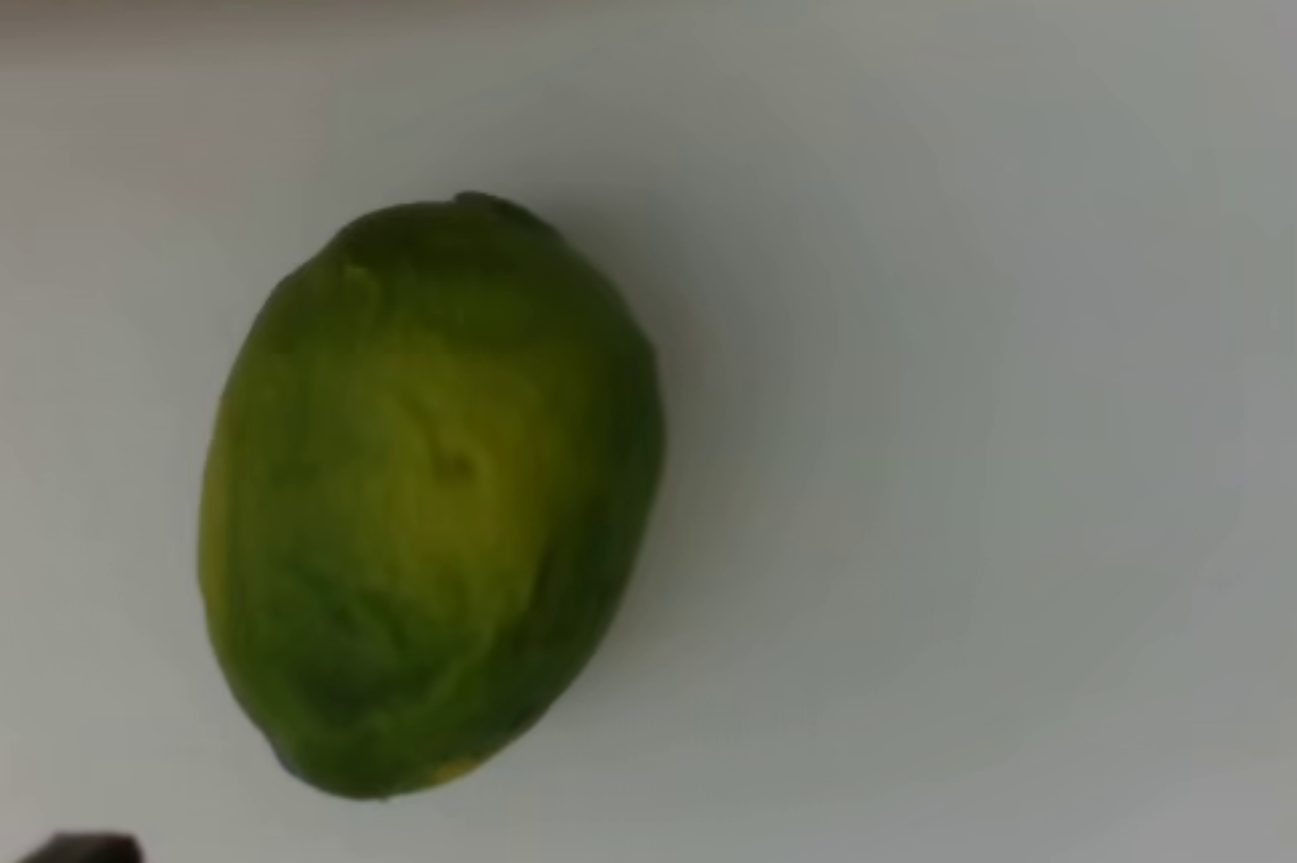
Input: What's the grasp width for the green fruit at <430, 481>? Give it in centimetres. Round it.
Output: 6 cm
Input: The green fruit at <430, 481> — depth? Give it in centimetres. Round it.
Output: 21 cm
